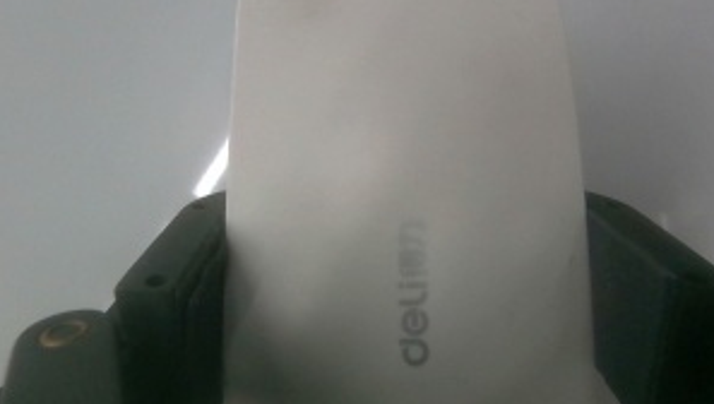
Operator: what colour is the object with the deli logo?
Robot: White or light grey
Operator: depth from camera for the point at (x=378, y=241)
Robot: 3.4in
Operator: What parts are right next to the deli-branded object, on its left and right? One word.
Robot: Fingers
Operator: distance the spot at pixel (x=400, y=229) and the point at (x=46, y=361)
Robot: 2.1in
Operator: The point at (x=638, y=56) vs the spot at pixel (x=400, y=229): is the first one farther from the camera? Reply YES or NO.
Robot: YES
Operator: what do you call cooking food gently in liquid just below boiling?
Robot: Simmering
Operator: Which is more close to camera, the point at (x=46, y=361) or the point at (x=489, y=352)?
Robot: the point at (x=46, y=361)
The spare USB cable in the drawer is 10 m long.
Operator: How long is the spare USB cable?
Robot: 10 m
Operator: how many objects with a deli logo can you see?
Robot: There is one object with a deli logo.
